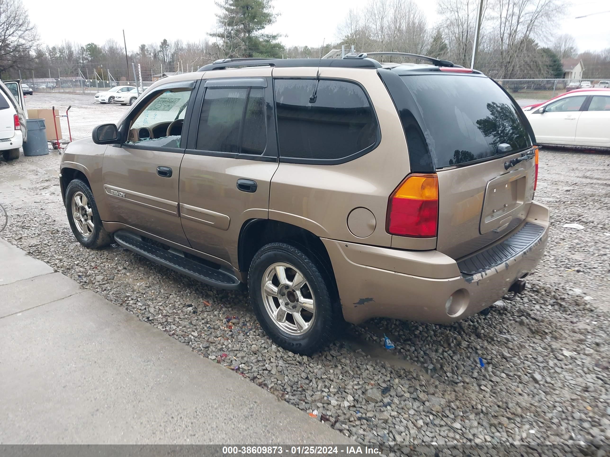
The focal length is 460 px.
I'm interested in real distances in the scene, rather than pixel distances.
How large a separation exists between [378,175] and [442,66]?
124 cm

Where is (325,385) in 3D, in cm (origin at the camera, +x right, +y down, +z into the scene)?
(13, 99, 292)

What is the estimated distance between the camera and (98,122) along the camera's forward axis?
22.1 metres

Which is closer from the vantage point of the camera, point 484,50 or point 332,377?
point 332,377

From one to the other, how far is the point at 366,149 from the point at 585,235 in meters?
4.34

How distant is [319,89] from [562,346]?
2475 millimetres

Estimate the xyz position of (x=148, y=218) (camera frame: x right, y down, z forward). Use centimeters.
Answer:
(-143, -9, 421)

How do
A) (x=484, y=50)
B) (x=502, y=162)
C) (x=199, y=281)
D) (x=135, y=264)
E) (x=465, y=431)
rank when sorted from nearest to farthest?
(x=465, y=431)
(x=502, y=162)
(x=199, y=281)
(x=135, y=264)
(x=484, y=50)

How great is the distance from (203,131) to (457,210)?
2.07m

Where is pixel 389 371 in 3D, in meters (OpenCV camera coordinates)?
(0.56, 0.94, 3.05)

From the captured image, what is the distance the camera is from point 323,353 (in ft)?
10.6

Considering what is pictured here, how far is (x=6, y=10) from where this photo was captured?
155 ft

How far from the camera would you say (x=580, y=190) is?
8.02m

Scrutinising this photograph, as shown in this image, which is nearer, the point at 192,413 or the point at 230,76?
the point at 192,413

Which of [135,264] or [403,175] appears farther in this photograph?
[135,264]

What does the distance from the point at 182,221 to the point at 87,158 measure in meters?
1.70

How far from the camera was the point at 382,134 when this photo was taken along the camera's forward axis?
8.64 ft

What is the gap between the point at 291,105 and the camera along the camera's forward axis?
10.1 feet

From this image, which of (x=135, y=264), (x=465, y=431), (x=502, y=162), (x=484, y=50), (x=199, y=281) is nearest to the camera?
(x=465, y=431)

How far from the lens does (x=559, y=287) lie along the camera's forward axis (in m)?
4.20

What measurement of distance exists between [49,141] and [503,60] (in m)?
44.1

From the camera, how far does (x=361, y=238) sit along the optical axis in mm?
2682

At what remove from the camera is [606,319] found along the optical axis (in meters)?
3.64
